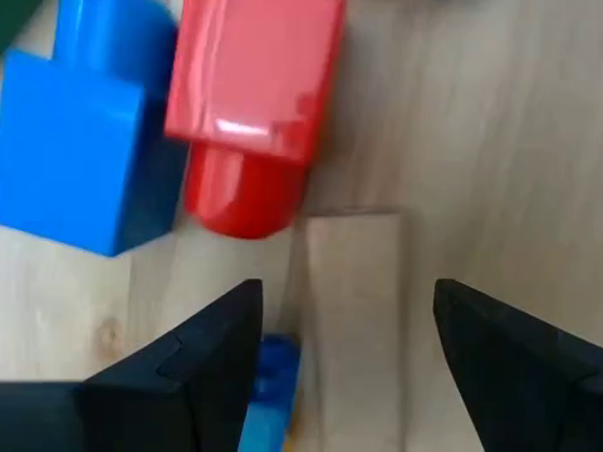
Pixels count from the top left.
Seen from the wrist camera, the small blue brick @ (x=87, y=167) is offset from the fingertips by 59 millimetres to the left.
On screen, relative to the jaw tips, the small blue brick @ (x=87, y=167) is higher.
